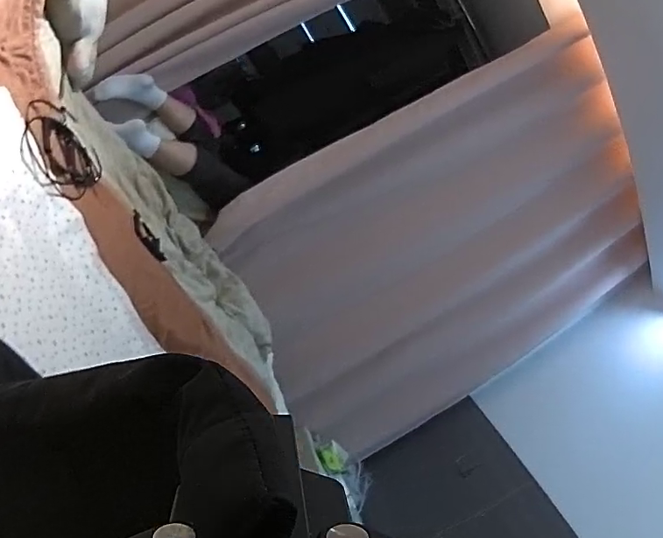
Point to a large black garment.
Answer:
[67,433]

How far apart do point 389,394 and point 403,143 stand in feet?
3.503

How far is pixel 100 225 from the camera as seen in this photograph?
3.308 ft

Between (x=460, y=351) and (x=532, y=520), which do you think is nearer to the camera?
(x=532, y=520)

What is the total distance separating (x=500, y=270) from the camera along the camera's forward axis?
7.308ft

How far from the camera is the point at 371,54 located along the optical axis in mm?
2179

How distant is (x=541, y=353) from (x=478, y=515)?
36.57 inches

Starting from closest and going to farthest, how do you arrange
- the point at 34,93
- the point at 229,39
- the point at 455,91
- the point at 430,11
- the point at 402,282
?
the point at 34,93 → the point at 229,39 → the point at 455,91 → the point at 402,282 → the point at 430,11

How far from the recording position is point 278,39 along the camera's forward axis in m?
2.647

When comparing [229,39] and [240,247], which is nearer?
[229,39]

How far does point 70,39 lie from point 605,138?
2130mm

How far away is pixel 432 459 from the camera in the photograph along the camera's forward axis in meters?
2.317

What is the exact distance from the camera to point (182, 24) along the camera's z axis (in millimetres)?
1598

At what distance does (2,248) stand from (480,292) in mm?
1929

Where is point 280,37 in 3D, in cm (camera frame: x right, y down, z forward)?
(-23.7, -122.2, 265.3)

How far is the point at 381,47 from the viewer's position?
7.256ft

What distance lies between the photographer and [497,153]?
2048mm

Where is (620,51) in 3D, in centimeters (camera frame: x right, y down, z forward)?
(115.3, -84.0, 176.9)
